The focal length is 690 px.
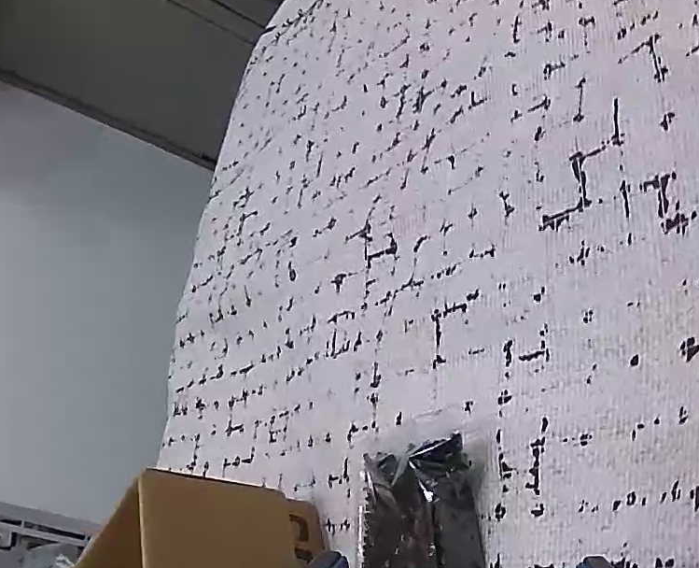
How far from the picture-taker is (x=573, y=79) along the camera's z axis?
0.267 meters

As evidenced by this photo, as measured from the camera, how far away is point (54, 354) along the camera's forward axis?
136.7 centimetres

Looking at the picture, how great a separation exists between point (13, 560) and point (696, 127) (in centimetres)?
256.1

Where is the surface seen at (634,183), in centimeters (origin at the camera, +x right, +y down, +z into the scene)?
(9.4, -3.6, 22.0)

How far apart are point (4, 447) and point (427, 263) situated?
122.6 cm

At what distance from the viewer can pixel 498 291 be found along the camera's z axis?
0.857 feet

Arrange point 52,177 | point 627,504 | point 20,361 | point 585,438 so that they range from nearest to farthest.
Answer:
point 627,504, point 585,438, point 20,361, point 52,177

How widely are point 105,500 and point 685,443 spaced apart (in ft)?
4.478

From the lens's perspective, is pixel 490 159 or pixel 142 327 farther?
pixel 142 327

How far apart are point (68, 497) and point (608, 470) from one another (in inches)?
52.33

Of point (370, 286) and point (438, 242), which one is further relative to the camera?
point (370, 286)

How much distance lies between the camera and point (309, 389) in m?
0.362

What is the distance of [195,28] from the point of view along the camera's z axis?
4.328ft

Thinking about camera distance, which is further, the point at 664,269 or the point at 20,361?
the point at 20,361

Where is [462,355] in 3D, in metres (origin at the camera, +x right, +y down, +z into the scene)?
(0.044, 0.027, 0.267)

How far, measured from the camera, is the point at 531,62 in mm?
298

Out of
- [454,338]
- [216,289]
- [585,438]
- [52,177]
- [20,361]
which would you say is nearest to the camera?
[585,438]

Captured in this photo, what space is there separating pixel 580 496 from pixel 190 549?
16.1 centimetres

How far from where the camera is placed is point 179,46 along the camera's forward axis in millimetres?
1369

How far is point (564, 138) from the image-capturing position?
25.9 cm

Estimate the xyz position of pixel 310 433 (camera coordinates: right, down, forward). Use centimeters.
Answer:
(-2.0, 7.5, 34.7)

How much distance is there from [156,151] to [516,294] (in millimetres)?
1545

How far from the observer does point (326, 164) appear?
0.442 metres
